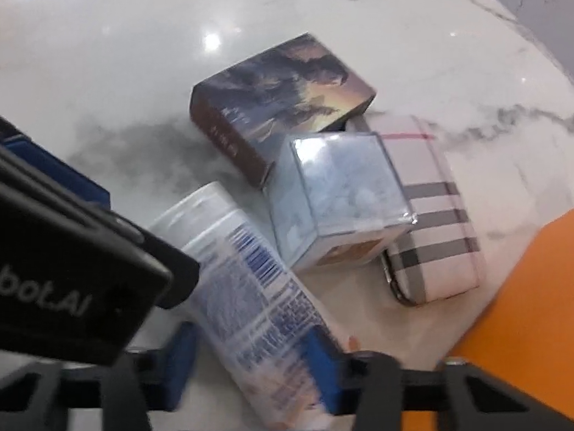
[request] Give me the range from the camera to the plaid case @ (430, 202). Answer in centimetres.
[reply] The distance between the lens and the plaid case @ (430, 202) is 19.5 cm.
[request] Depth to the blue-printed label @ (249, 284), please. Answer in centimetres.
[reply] The blue-printed label @ (249, 284) sits 14.6 cm from the camera.
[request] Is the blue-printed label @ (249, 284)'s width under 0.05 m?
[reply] yep
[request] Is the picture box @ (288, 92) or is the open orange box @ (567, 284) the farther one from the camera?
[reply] Out of the picture box @ (288, 92) and the open orange box @ (567, 284), the one further from the camera is the picture box.
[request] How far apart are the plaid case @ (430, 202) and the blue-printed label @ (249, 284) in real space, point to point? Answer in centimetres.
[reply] As the crow flies, the plaid case @ (430, 202) to the blue-printed label @ (249, 284) is 10.9 cm.
